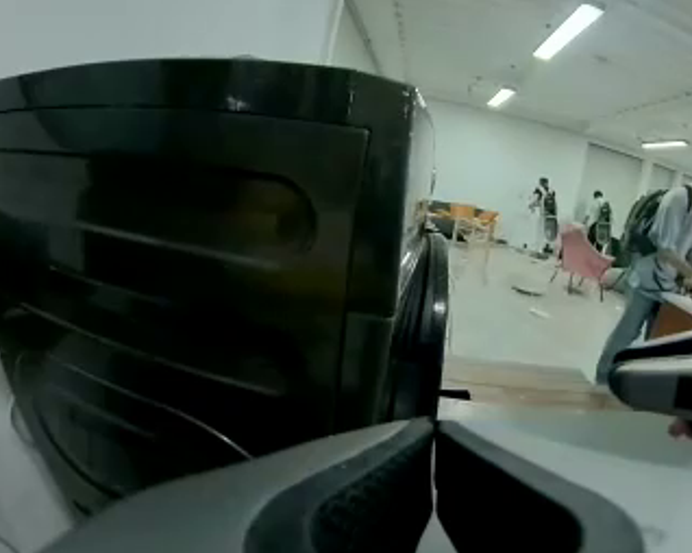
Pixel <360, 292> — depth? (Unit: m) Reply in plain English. Pixel <360, 292> sits 0.19m from the camera.
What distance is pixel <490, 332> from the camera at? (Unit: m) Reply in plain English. The z-distance from the camera to pixel <490, 332> is 2.43m.
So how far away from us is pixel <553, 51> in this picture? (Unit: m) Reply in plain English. Looking through the camera, pixel <553, 51> is about 2.32m away.
